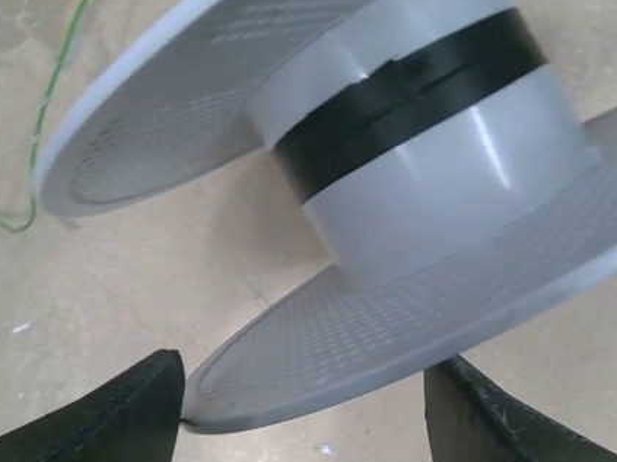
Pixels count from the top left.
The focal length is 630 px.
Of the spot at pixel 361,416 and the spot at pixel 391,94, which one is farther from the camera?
the spot at pixel 361,416
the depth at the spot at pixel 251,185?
28.7 centimetres
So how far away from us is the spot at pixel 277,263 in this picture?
28.8 centimetres
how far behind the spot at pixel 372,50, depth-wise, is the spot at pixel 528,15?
15.4 centimetres
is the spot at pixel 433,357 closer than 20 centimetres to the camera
yes
